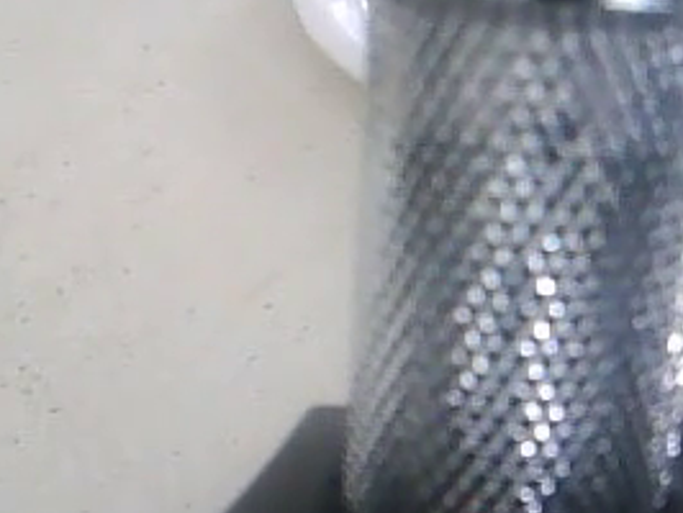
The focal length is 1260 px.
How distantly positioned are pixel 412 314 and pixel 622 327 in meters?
0.015

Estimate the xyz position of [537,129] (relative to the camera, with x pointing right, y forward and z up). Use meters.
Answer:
(0.013, 0.085, 0.009)

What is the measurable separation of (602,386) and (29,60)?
23.6cm

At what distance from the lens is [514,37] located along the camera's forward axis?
0.273 ft

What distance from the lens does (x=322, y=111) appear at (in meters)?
0.291

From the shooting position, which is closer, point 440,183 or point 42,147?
point 440,183

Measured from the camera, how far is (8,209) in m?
0.285

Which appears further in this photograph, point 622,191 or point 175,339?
point 175,339

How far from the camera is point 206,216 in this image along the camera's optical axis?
0.281 m

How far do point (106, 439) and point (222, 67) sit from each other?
9.0 centimetres

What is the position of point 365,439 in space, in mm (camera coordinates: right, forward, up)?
(2, 100, -14)

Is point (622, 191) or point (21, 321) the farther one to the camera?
point (21, 321)

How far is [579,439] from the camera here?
3.61 inches

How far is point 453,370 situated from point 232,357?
0.178m

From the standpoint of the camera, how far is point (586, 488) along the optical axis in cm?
9.3

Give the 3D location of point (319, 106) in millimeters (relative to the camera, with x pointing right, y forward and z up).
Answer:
(-5, 292, 35)

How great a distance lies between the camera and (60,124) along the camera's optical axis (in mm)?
294

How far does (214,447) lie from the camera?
0.258 meters

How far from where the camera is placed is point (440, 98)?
0.285 feet

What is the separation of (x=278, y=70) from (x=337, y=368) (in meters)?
0.075
